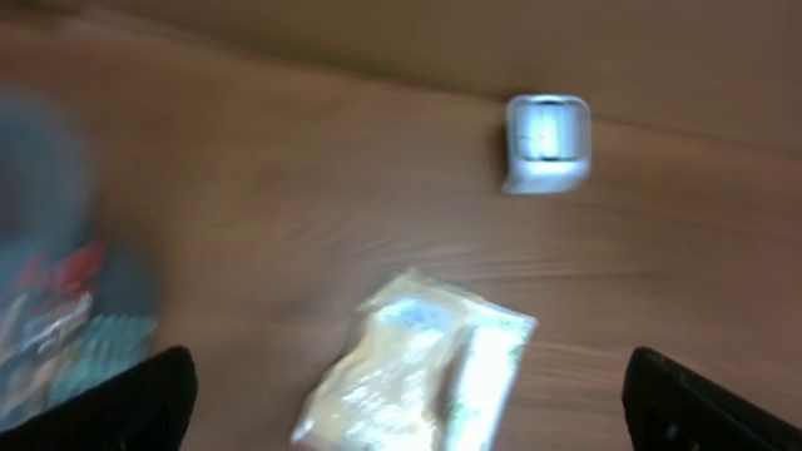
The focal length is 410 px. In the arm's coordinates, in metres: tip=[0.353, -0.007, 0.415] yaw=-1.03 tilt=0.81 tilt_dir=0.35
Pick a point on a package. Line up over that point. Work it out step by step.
Package: at (441, 343)
Where the gripper would land: (332, 370)
Error right in the image ≈ 0.131 m
Error up in the image ≈ 0.032 m
Image right, in the arm's axes = (cos(yaw), sin(yaw)) = (cos(-1.03), sin(-1.03)) = (0.515, -0.857)
Image up, in the arm's axes = (-sin(yaw), cos(yaw)) = (0.857, 0.515)
Move = error right × image right + error up × image up = 0.131 × (0.515, -0.857) + 0.032 × (0.857, 0.515) = (0.095, -0.096) m
Goal = tip + move = (0.353, -0.007) + (0.095, -0.096) = (0.448, -0.103) m
Length of the move = √(0.095² + (-0.096)²) = 0.135 m
Lined up already (within 0.02 m)? 0.135 ≥ 0.02, so no
